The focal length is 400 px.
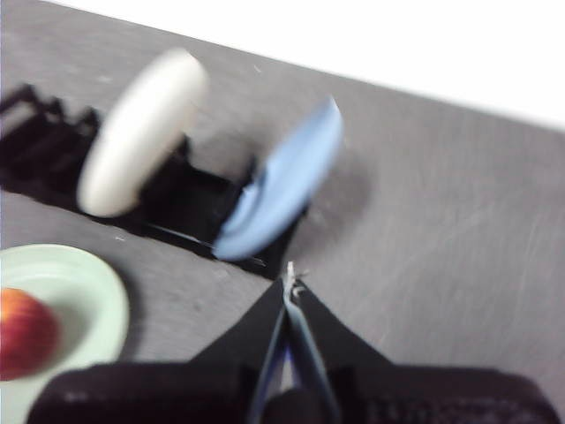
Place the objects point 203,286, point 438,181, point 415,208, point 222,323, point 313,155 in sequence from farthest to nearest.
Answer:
point 438,181 > point 415,208 > point 203,286 > point 222,323 > point 313,155

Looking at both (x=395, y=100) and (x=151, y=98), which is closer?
(x=151, y=98)

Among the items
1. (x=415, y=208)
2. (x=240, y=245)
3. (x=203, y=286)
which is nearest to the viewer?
(x=240, y=245)

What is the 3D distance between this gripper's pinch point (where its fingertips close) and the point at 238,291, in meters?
0.306

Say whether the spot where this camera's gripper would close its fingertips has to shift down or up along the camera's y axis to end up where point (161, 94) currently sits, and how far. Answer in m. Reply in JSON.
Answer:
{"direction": "up", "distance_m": 0.127}

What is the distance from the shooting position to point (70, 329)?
0.389 metres

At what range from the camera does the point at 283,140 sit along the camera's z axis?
1.978 ft

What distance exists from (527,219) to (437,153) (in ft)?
0.502

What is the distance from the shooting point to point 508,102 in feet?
2.204

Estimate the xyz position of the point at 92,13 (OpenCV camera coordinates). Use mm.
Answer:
(-408, -408, 826)

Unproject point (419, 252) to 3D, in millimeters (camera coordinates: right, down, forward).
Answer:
(156, 50, 479)

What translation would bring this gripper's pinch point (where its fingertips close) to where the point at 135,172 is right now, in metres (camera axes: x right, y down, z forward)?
(-0.144, -0.062, 0.241)

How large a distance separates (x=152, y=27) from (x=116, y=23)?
74mm

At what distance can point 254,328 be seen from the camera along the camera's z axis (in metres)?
0.093

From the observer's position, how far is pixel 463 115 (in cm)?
67.3

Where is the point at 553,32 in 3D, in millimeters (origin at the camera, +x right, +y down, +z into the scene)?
(383, -260, 577)

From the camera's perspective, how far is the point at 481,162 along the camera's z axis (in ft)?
1.947

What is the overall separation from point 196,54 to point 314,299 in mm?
734

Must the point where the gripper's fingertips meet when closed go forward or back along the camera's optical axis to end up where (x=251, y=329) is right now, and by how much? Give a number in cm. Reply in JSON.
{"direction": "back", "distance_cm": 4.2}

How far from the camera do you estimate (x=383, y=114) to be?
25.95 inches

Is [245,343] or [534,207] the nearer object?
[245,343]

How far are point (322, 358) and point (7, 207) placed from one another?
0.535m

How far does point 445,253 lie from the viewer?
0.480 m

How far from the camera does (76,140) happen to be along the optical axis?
1.666 ft

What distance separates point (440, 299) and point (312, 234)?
0.525 feet

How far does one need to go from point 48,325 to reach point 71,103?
1.341 feet
